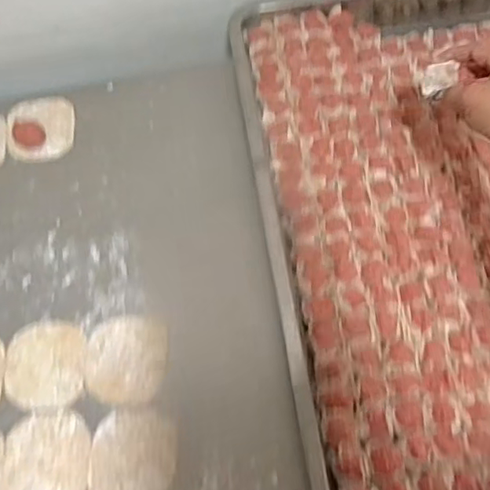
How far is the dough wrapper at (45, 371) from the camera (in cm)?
58.9
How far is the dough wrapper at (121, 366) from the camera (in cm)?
59.1
